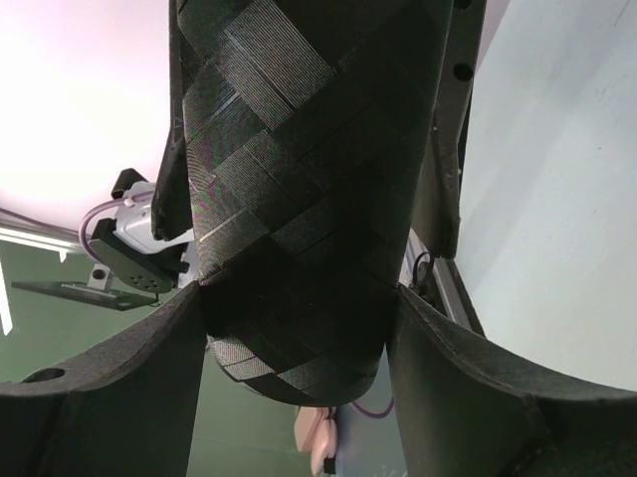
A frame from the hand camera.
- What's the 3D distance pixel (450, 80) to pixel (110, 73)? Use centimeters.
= 70.7
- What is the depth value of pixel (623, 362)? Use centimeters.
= 30.1
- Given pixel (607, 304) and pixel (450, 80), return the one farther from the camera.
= pixel (607, 304)
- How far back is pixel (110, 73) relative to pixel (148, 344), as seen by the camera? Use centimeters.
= 61.8
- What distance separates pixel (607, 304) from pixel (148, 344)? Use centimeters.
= 34.5
